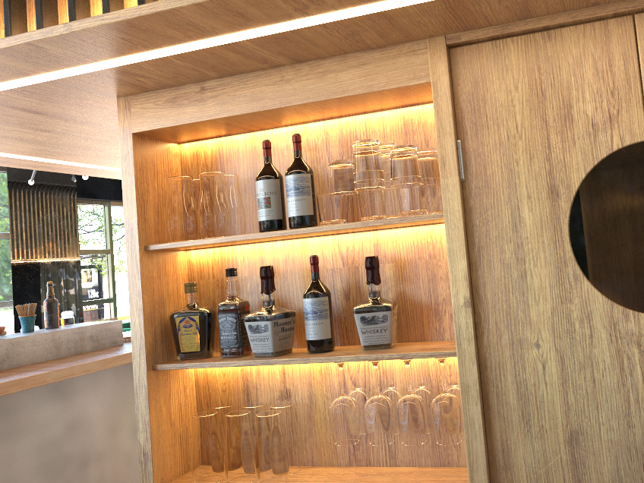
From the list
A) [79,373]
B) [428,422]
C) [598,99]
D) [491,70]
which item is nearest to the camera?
[598,99]

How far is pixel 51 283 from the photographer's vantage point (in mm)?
4200

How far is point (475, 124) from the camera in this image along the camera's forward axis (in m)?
1.80

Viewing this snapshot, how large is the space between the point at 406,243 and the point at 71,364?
7.04ft

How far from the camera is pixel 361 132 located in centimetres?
217

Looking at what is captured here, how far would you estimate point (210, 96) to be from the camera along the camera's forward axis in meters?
2.13

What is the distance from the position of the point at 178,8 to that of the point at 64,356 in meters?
2.91

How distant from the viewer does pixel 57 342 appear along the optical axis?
3940mm

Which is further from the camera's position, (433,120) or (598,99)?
(433,120)

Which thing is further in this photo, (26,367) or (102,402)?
(102,402)

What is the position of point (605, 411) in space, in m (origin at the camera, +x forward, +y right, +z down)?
(1.66, 0.72, 0.43)

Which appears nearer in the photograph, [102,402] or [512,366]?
[512,366]

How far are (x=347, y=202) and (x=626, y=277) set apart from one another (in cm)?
91

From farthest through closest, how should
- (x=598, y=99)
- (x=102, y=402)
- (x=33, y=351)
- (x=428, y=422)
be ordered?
1. (x=102, y=402)
2. (x=33, y=351)
3. (x=428, y=422)
4. (x=598, y=99)

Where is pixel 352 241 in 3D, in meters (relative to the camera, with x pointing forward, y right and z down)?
(2.19, 0.10, 0.00)

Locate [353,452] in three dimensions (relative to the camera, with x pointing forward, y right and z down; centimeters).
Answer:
(219, 10, 67)

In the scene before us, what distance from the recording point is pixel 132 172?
225 centimetres

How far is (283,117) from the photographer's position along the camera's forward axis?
2.16 metres

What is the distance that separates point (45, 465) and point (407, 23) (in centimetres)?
318

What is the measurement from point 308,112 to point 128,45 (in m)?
0.57

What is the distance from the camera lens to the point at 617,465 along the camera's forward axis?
1.65 m

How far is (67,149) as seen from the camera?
10.2 feet

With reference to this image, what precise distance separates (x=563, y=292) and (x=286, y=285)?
3.10ft
